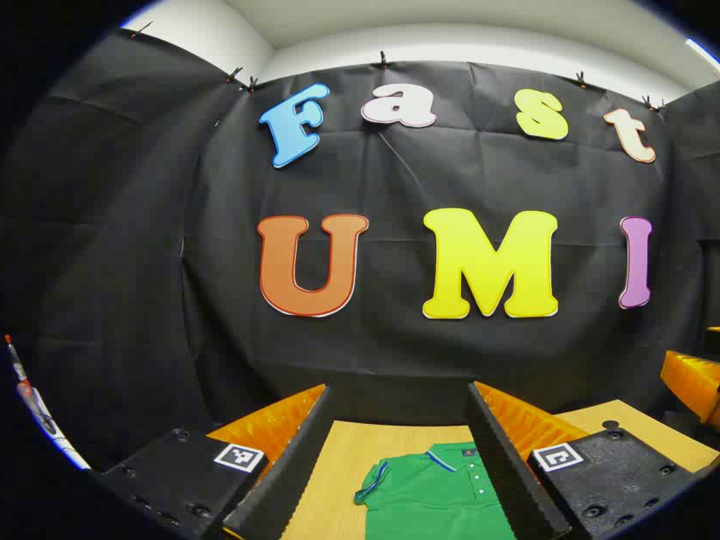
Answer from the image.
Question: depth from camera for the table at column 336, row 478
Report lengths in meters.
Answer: 0.377 m.

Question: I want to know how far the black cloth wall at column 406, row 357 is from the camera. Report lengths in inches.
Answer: 23.5 in.

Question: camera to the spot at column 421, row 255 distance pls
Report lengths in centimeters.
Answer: 60.9 cm.

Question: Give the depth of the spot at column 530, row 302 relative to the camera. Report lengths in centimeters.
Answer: 53.9 cm.

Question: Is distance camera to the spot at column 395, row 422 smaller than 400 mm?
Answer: No.

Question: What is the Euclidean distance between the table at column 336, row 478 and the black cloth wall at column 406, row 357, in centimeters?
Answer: 34.8 cm.

